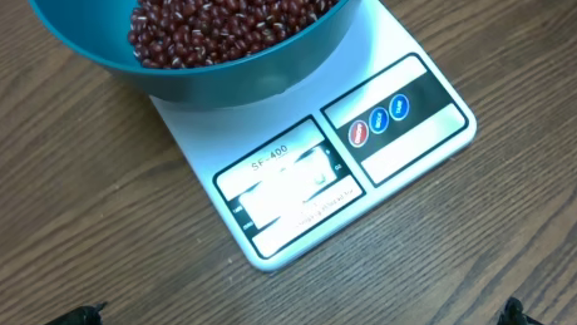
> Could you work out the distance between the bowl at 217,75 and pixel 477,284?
approx. 17.2 cm
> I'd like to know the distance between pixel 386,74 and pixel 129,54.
approx. 14.8 cm
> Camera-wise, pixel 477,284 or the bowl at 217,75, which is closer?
the bowl at 217,75
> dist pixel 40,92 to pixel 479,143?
approx. 29.2 cm
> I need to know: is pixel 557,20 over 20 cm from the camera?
yes
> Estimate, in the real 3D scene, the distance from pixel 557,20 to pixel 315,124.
approx. 18.1 cm
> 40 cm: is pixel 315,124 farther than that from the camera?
no
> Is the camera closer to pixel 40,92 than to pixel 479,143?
no
